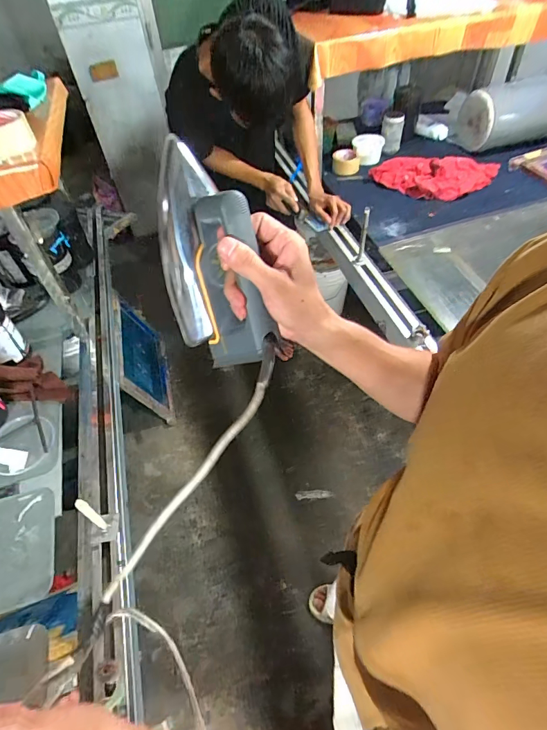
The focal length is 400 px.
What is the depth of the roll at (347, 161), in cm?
139.5
